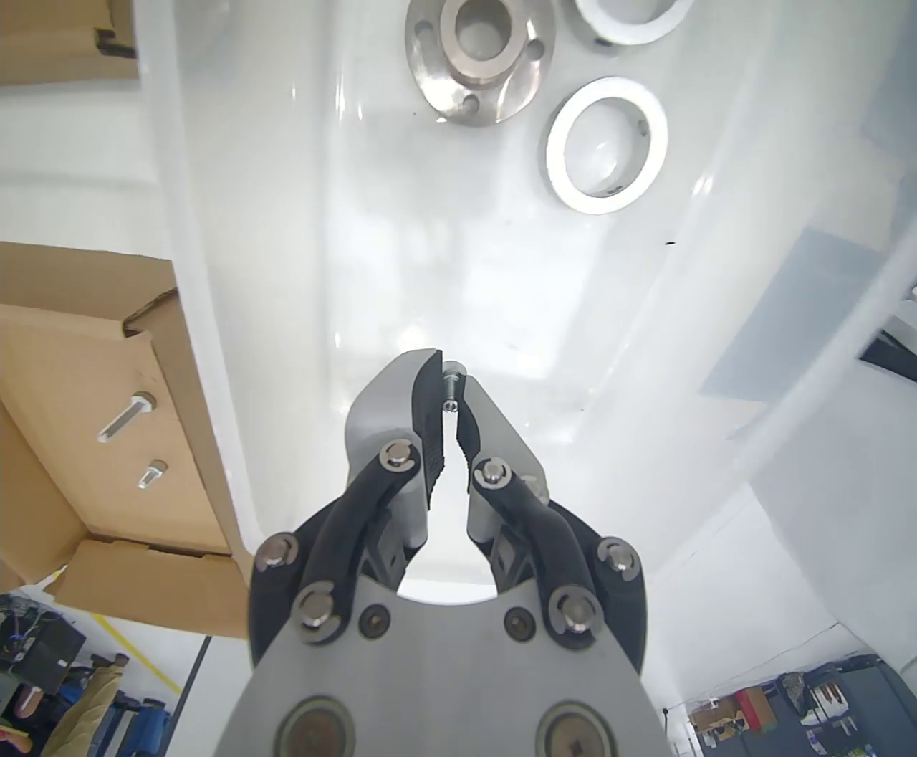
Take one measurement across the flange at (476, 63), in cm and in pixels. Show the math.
Actual size ≈ 5.5 cm
Edges: (407, 63), (549, 63)
Size in pixels = 549 − 407 = 142 px
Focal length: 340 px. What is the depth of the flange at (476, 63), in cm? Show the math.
Distance = focal length × actual size ÷ size in pixels = 340 × 5.5 ÷ 142 = 13.2 cm
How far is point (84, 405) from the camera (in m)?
0.229
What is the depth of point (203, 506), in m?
0.293
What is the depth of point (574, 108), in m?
0.130
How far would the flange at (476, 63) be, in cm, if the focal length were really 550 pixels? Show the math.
Distance = focal length × actual size ÷ size in pixels = 550 × 5.5 ÷ 142 = 21.3 cm
